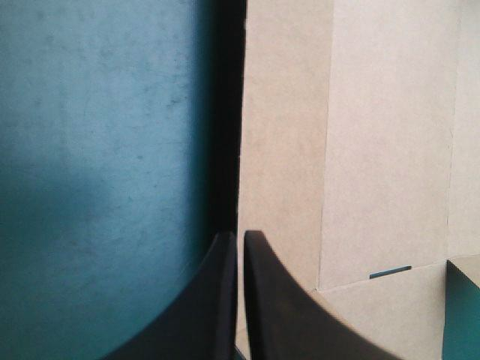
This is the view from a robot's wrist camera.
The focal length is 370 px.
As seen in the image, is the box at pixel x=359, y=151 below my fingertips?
No.
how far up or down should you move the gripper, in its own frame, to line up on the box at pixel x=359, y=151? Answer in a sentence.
It's 2.7 centimetres down in the gripper's frame.
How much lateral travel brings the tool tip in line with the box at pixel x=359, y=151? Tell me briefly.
Roughly 10.0 centimetres right.
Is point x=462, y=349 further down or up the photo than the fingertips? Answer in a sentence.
Point x=462, y=349 is further down in the photo.
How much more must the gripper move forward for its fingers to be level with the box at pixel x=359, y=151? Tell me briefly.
18.4 centimetres in the pointing direction.
